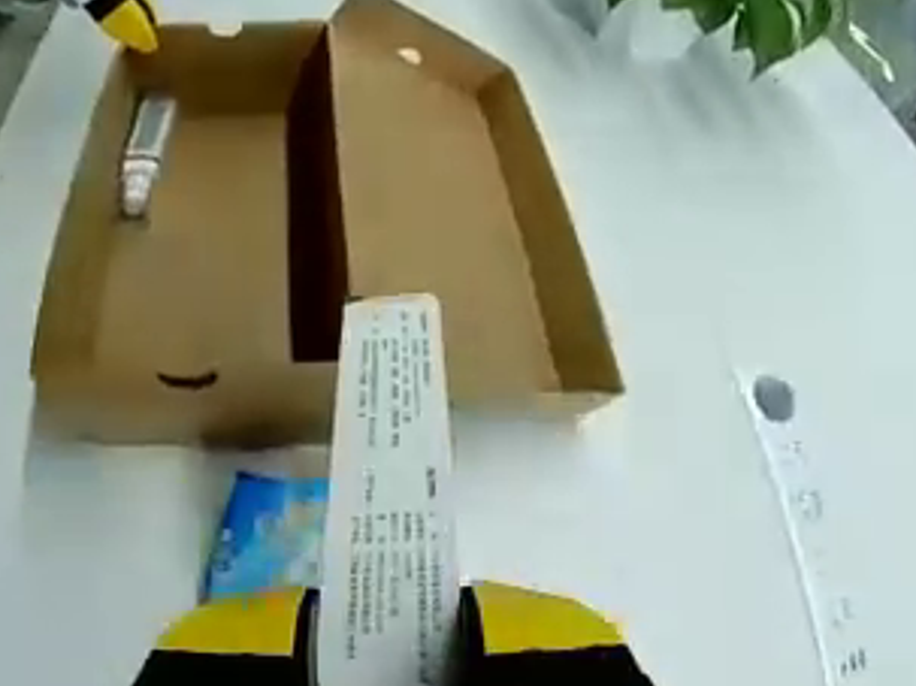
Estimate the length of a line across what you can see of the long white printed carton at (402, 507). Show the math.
Actual span ≈ 2.5 cm
Opposite edges: (328, 507), (451, 507)
Span in pixels = 451 − 328 = 123 px
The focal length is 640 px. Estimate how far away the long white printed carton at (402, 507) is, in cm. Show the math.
Depth = focal length × actual span ÷ span in pixels = 640 × 2.5 ÷ 123 = 13.0 cm
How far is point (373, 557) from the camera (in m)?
0.115
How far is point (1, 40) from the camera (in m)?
1.742
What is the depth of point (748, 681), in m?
0.291
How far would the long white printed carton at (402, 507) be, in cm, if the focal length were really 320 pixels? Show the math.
Depth = focal length × actual span ÷ span in pixels = 320 × 2.5 ÷ 123 = 6.5 cm
